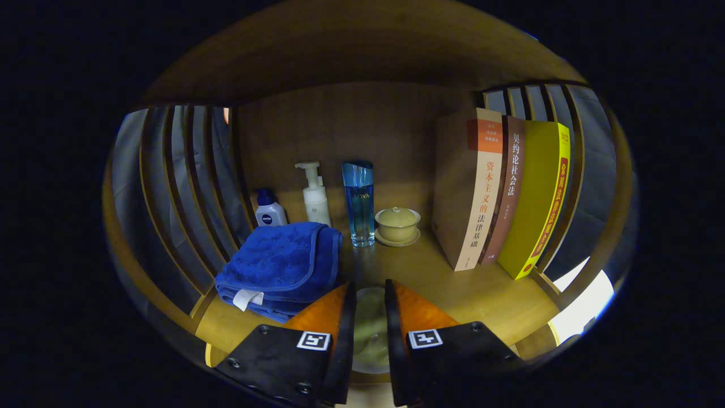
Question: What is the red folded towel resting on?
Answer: The folded towel is blue, not red; it rests on the wooden shelf.

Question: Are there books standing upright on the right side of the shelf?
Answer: Yes, several books are standing upright on the right side of the shelf.

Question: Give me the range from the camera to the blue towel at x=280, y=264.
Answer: It's roughly 20.9 cm from the lens.

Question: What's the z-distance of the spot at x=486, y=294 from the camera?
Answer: 21.1 cm or so.

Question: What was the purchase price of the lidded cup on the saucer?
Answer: The price of the lidded cup cannot be determined from the photo.

